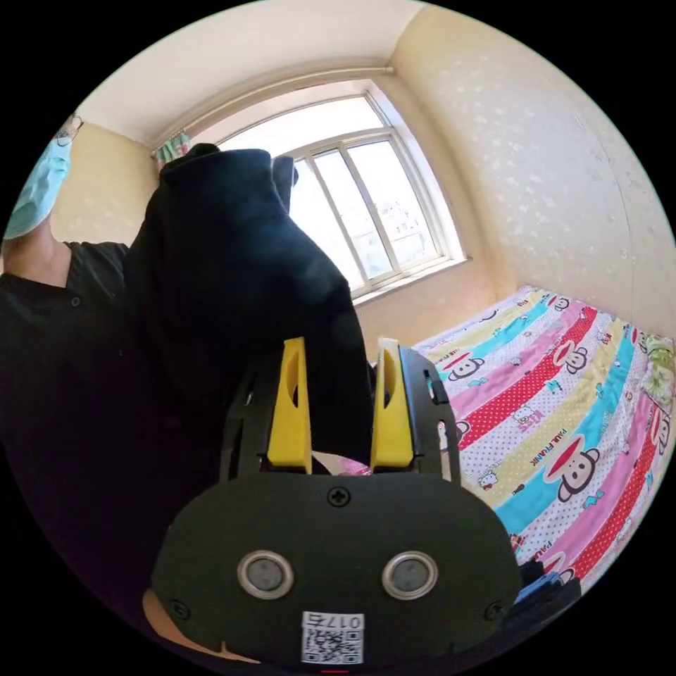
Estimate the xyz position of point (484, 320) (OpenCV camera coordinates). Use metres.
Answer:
(0.854, -0.149, 0.961)

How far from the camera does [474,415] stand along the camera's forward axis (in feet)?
1.794

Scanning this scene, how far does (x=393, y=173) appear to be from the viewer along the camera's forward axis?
51.16 inches

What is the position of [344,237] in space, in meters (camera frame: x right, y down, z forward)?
(0.052, -0.858, 1.433)

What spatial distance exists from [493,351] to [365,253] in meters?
1.185

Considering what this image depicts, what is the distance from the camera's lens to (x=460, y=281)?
135.0cm

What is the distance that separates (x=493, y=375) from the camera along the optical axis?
636 millimetres

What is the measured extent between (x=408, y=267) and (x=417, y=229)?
0.383 m

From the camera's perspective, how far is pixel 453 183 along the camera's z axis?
109.4 centimetres

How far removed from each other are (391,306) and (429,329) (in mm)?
375

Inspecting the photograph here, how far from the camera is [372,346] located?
4.952 ft

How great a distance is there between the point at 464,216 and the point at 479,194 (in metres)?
0.240

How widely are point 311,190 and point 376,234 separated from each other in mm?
645

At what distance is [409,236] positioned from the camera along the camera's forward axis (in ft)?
4.905

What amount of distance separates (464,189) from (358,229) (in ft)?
3.218

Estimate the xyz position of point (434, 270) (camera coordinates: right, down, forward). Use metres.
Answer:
(0.732, -0.569, 1.336)

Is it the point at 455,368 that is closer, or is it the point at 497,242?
the point at 455,368

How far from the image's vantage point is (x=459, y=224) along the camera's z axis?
121.2 cm

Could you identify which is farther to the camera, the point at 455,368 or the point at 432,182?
the point at 432,182

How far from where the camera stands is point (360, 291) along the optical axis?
150.9 centimetres

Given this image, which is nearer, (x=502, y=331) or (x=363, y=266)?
(x=502, y=331)
